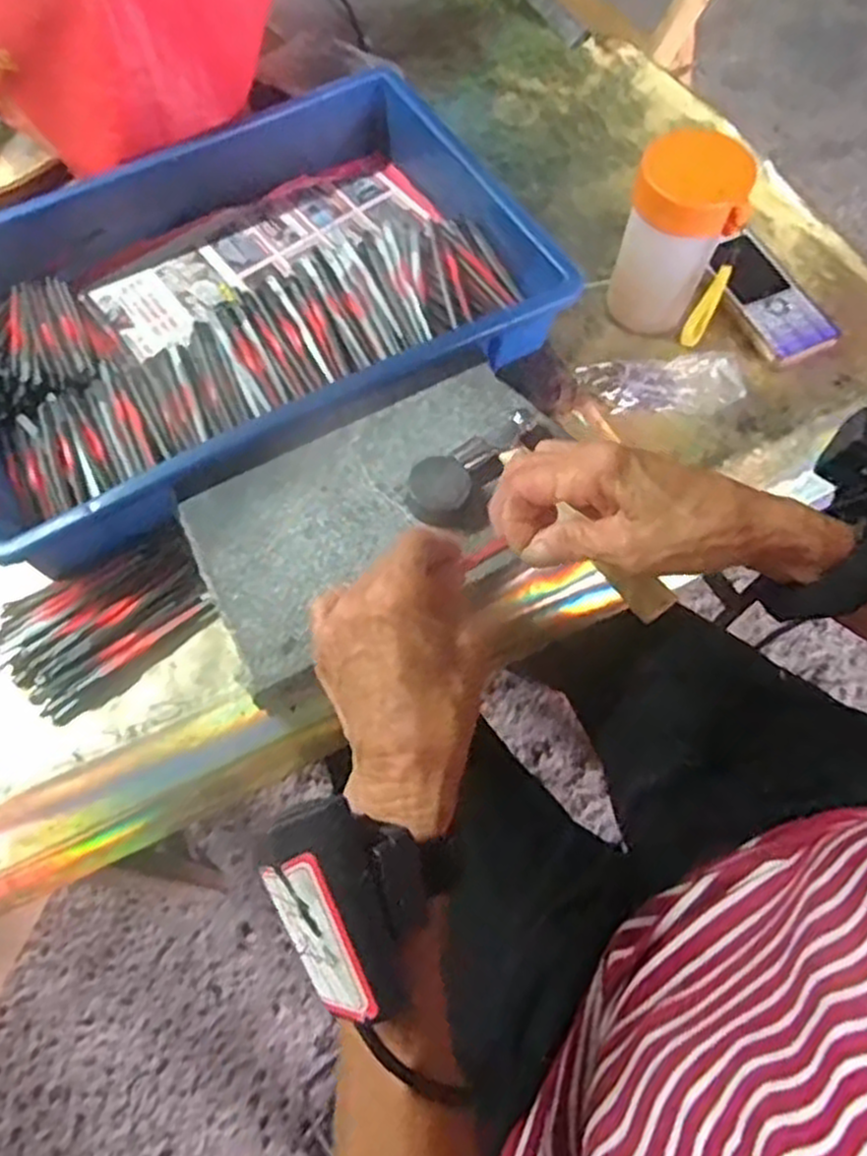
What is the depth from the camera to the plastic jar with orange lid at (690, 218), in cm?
55.4
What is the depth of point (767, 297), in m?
0.594
